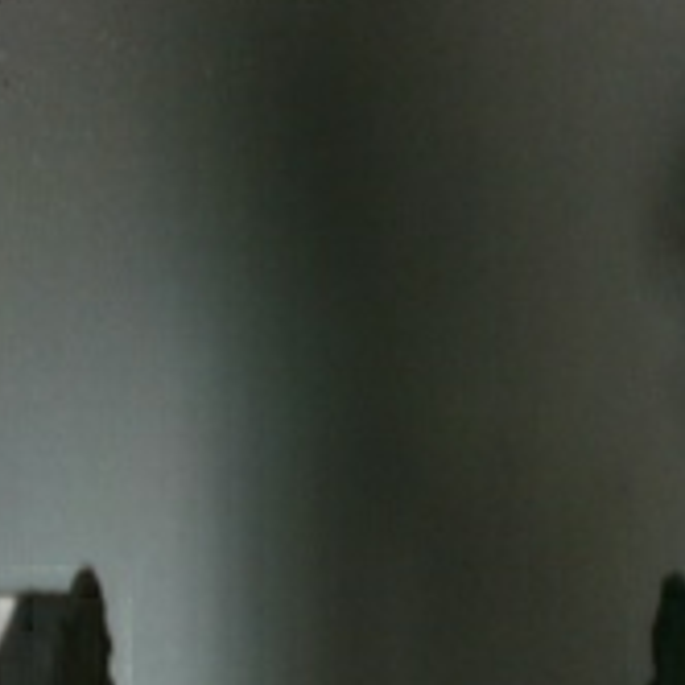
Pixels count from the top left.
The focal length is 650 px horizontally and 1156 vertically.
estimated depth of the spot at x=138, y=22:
0.122m
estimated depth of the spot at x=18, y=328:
0.135m
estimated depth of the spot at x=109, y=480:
0.140m
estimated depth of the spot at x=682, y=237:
0.124m
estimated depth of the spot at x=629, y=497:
0.135m
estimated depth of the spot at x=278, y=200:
0.127m
